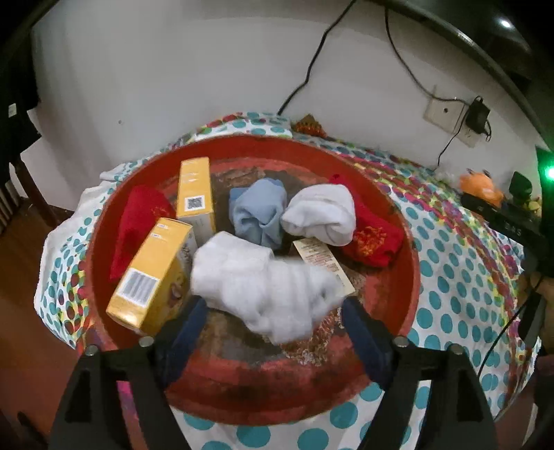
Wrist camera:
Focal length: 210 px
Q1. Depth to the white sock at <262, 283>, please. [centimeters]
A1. Estimated at 12.8 cm.

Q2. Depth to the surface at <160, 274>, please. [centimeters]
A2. The camera is 12.2 cm from the surface at <160, 274>.

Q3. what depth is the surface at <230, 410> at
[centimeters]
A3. Estimated at 8.9 cm.

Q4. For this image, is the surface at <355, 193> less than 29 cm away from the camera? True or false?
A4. true

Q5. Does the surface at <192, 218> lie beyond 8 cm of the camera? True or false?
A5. true

